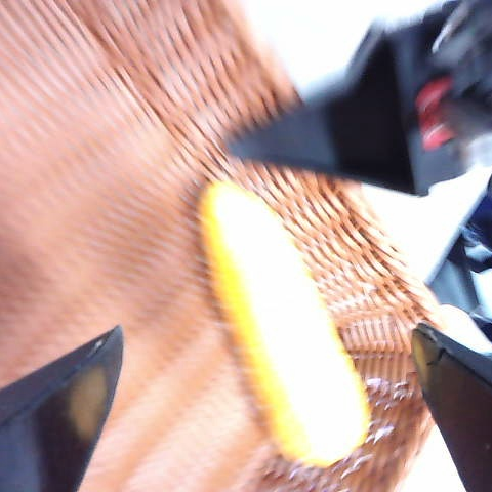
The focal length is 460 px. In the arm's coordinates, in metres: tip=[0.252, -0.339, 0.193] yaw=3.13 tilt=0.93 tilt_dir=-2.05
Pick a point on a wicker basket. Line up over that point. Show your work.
Wicker basket: at (30, 248)
Spot straight below the gripper: (135, 397)
Offset right in the image: about -0.063 m
Offset up in the image: about 0.058 m
Image right, in the arm's axes = (cos(yaw), sin(yaw)) = (cos(3.13), sin(3.13)) = (-1.000, 0.012)
Image up, in the arm's axes = (-sin(yaw), cos(yaw)) = (-0.012, -1.000)
Move = offset right * image right + offset up * image up = -0.063 * (-1.000, 0.012) + 0.058 * (-0.012, -1.000) = (0.062, -0.059) m
New position = tip + move = (0.252, -0.339) + (0.062, -0.059) = (0.314, -0.398) m
Length of the move = sqrt(0.062^2 + (-0.059)^2) = 0.086 m
Lined up to begin with (within 0.02 m)? 0.086 >= 0.02, so no
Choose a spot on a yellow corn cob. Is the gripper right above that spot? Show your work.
Yellow corn cob: at (303, 378)
Spot straight below the gripper: (135, 397)
Offset right in the image: about 0.078 m
Offset up in the image: about 0.009 m
Image right, in the arm's axes = (cos(yaw), sin(yaw)) = (cos(3.13), sin(3.13)) = (-1.000, 0.012)
Image up, in the arm's axes = (-sin(yaw), cos(yaw)) = (-0.012, -1.000)
Move = offset right * image right + offset up * image up = 0.078 * (-1.000, 0.012) + 0.009 * (-0.012, -1.000) = (-0.078, -0.008) m
New position = tip + move = (0.252, -0.339) + (-0.078, -0.008) = (0.174, -0.347) m
Length of the move = sqrt((-0.078)^2 + (-0.008)^2) = 0.078 m
Lined up (within 0.02 m)? 0.078 >= 0.02, so no
